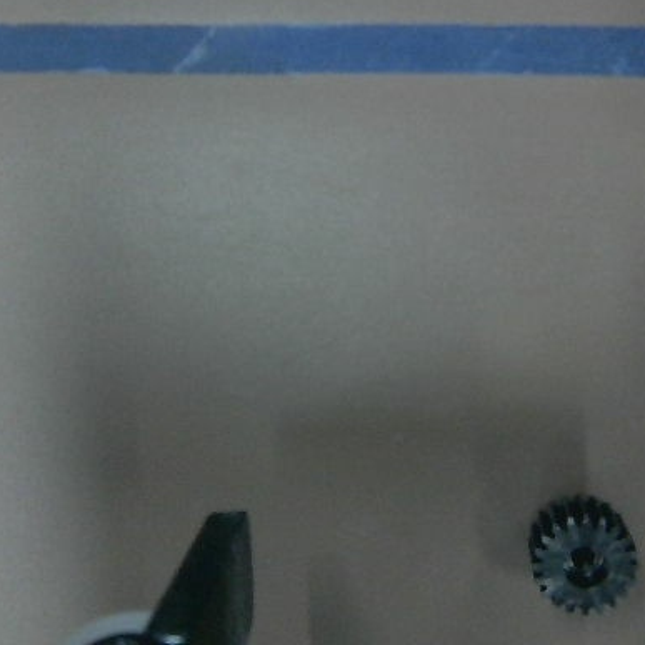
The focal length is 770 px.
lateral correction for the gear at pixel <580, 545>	Right by 2.1 centimetres.
